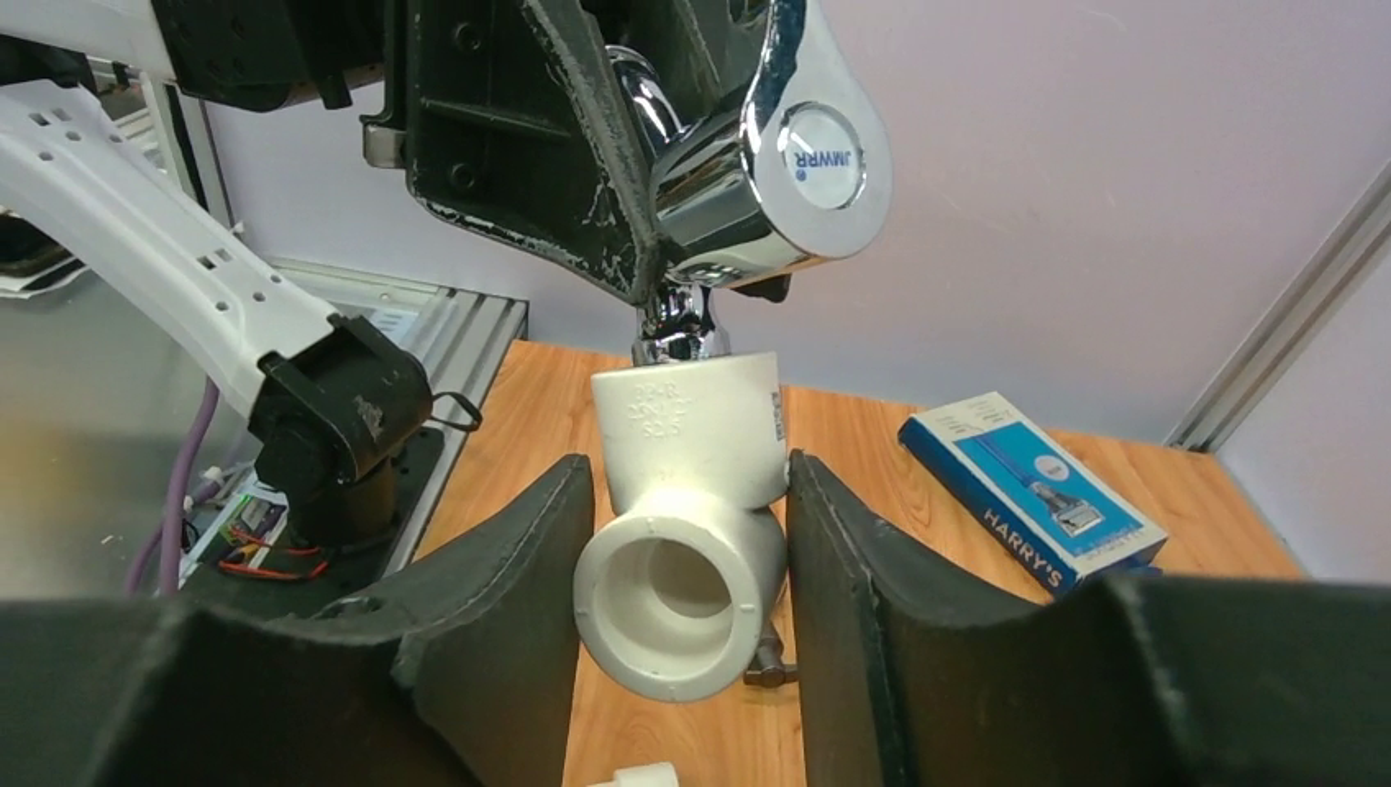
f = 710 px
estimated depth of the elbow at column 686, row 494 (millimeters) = 123
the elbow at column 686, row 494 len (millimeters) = 57
